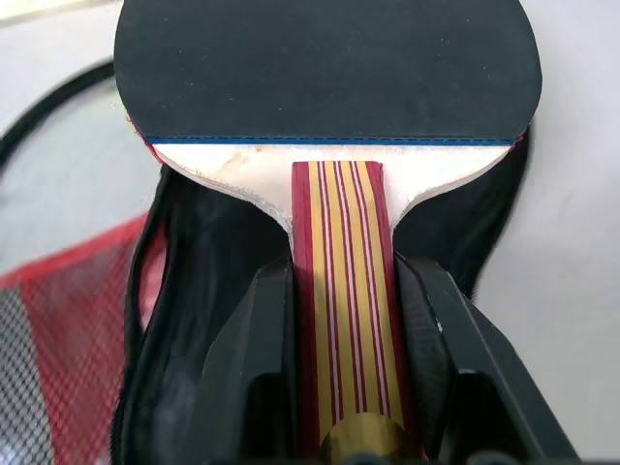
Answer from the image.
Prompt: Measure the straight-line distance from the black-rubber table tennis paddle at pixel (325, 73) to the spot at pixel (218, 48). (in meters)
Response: 0.04

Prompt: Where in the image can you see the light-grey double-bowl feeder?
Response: not visible

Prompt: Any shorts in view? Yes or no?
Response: no

